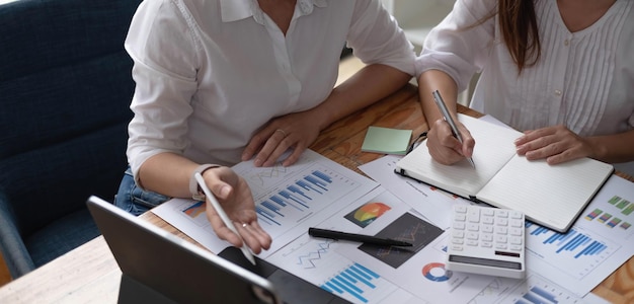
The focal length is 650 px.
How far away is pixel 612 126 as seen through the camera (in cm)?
144

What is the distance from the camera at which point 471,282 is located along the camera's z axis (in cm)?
92

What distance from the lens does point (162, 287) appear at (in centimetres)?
83

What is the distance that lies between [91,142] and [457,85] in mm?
869

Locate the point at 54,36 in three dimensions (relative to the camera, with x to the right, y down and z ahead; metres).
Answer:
(-0.58, -0.25, 1.43)

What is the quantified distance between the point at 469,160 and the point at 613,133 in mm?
487

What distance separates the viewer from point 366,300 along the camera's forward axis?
2.93 ft

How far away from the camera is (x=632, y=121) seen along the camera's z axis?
141 centimetres

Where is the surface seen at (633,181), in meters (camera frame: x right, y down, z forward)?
(0.55, 0.05, 1.12)

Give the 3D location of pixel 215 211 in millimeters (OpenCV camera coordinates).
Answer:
(-158, 92, 1004)

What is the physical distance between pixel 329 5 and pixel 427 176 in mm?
422

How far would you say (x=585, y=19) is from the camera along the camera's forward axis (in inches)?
53.6

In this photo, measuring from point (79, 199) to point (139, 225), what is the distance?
3.02ft

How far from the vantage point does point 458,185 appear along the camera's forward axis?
1100mm

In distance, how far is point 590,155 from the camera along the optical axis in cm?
119

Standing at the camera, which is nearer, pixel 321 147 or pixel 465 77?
pixel 321 147

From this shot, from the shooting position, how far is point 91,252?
3.35 feet

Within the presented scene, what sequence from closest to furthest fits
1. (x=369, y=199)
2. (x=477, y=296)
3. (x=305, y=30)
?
(x=477, y=296), (x=369, y=199), (x=305, y=30)

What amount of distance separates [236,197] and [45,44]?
667 mm

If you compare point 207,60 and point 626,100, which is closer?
point 207,60

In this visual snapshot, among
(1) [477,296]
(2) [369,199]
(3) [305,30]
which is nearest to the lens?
(1) [477,296]

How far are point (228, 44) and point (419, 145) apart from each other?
1.32 feet

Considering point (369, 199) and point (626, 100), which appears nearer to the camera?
point (369, 199)
